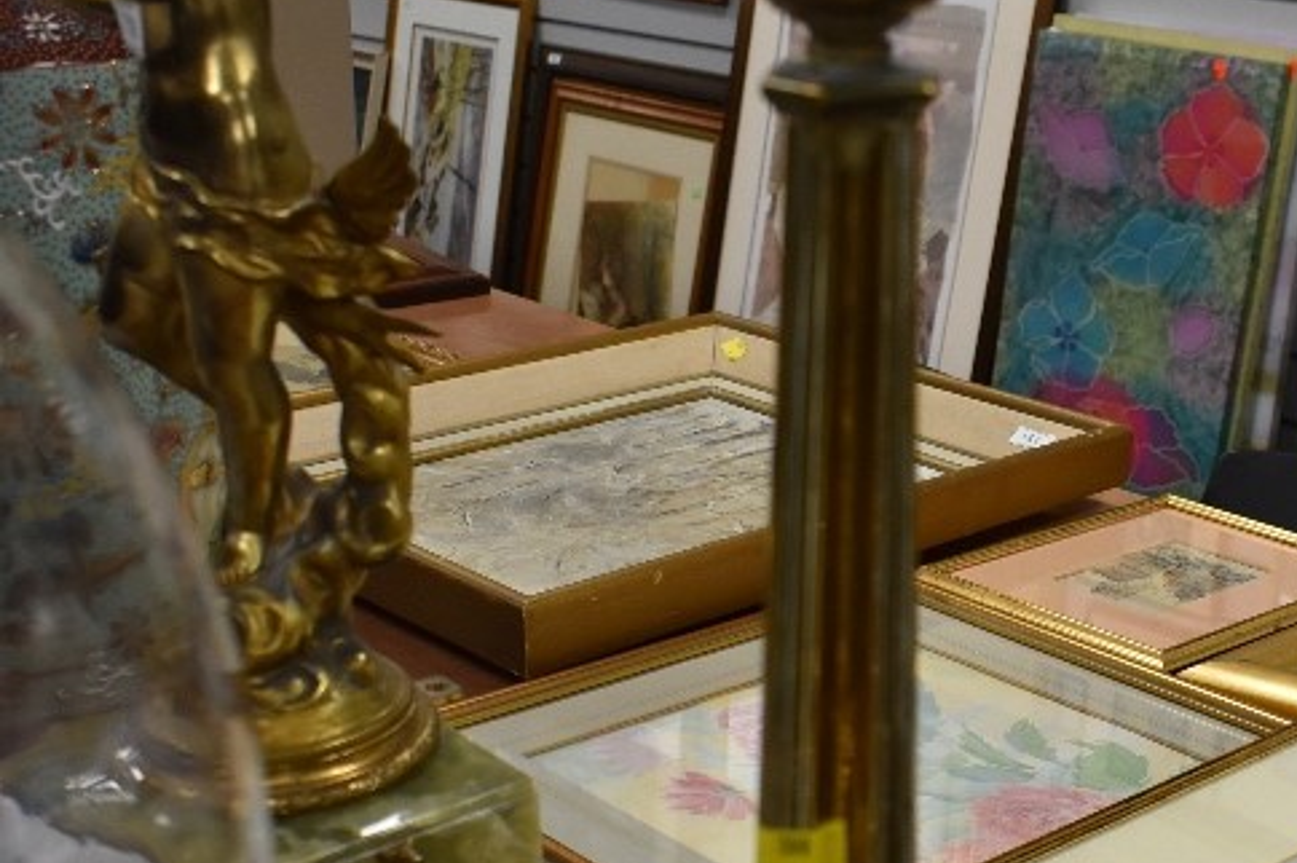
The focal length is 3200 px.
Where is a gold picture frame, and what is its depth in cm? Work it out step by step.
Pixel: (663, 486)
Endpoints: (301, 462), (1121, 430)
Size in the image = sqrt((1121 - 301)^2 + (462 - 430)^2) = 821 px
True size: about 37.1 cm
Depth = focal length * true size / size in the image = 3200 * 37.1 / 821 = 144.6 cm
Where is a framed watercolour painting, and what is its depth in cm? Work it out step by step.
Pixel: (703, 751)
Endpoints: (542, 808), (1266, 727)
Size in the image = sqrt((1266 - 542)^2 + (808 - 727)^2) = 729 px
True size: about 26.5 cm
Depth = focal length * true size / size in the image = 3200 * 26.5 / 729 = 116.3 cm
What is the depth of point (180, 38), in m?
0.807
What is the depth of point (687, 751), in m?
1.169
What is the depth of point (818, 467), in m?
0.679
